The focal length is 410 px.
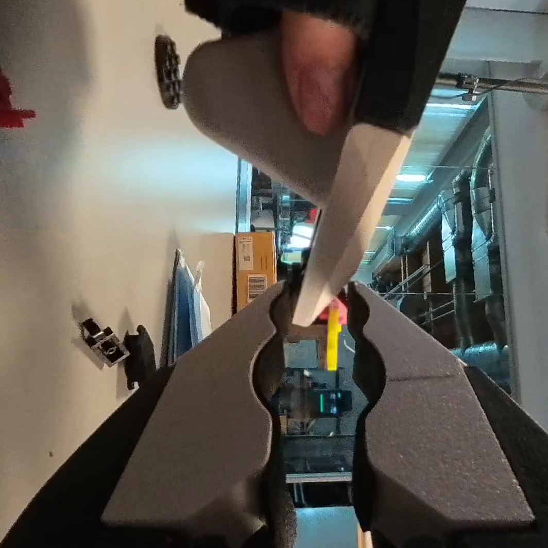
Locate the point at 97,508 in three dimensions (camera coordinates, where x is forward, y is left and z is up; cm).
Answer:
(6.6, 2.8, -3.8)

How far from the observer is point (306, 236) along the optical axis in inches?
192.82

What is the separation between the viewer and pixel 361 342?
10.4 centimetres

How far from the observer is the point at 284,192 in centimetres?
513.2

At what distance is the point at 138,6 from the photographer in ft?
0.634

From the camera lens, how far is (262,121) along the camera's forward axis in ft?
0.370

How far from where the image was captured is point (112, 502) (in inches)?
2.61

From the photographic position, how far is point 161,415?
0.083 metres

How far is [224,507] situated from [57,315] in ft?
0.261

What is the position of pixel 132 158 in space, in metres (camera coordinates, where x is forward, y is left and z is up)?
(0.180, 0.055, 0.044)

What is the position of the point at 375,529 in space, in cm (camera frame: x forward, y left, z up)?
(7.1, -1.9, -4.8)

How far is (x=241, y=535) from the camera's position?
0.223 ft

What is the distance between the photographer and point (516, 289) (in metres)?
2.869
